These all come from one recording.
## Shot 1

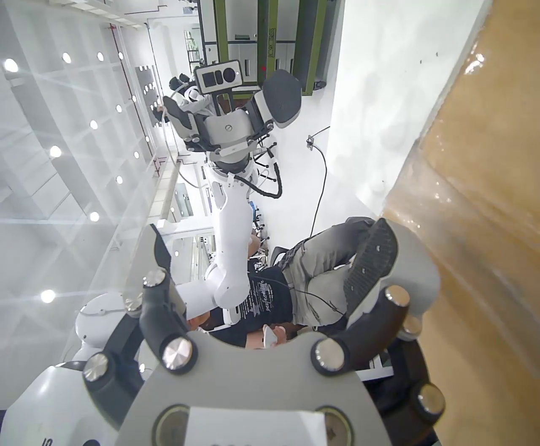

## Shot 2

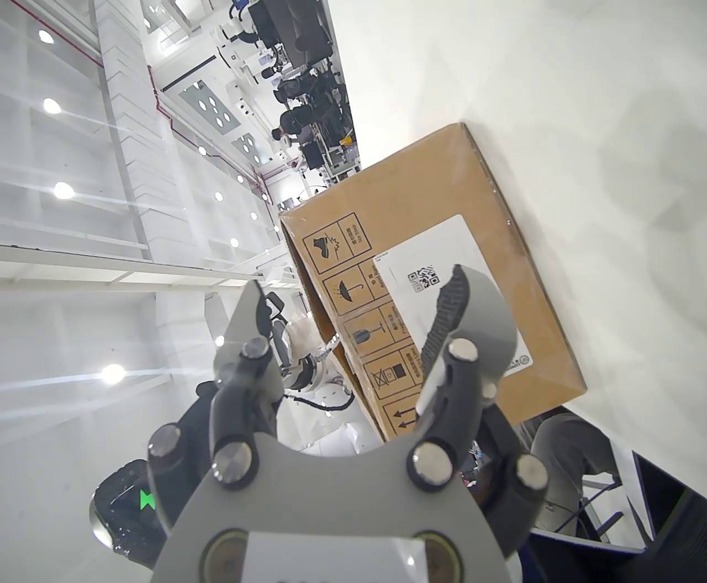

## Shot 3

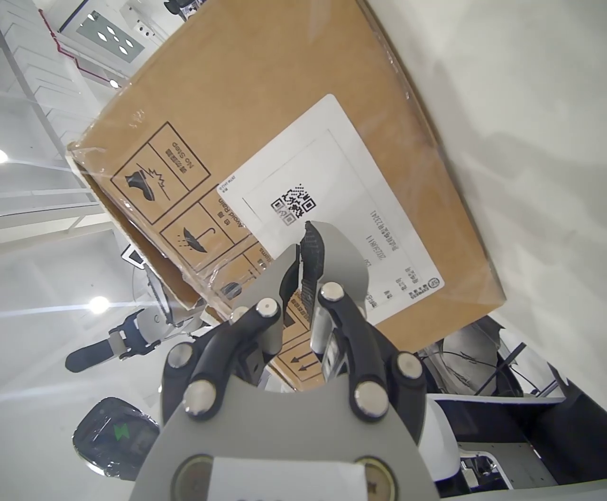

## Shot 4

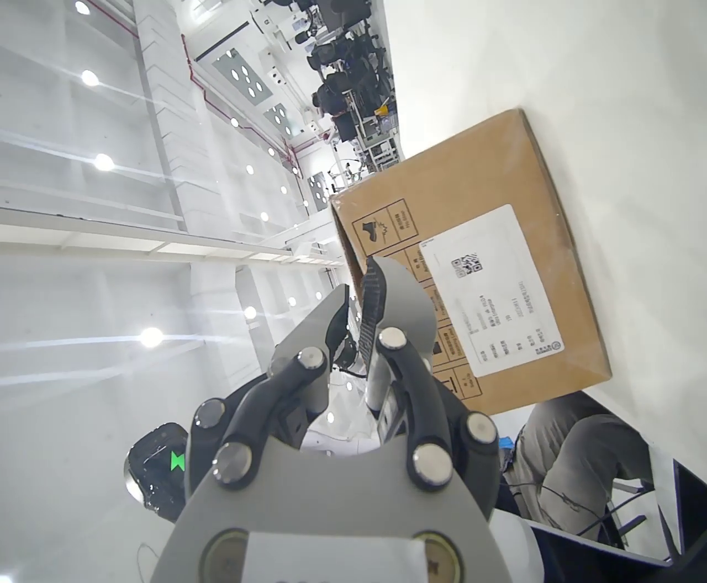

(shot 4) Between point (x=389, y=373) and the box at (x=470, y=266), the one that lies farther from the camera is the box at (x=470, y=266).
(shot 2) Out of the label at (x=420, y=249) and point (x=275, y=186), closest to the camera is the label at (x=420, y=249).
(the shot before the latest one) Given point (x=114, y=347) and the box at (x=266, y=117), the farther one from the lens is point (x=114, y=347).
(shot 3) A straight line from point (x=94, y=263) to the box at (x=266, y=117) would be 532.7 cm long.
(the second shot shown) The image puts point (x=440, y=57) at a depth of 17.3 cm.
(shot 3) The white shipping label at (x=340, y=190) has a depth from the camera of 12.6 cm.
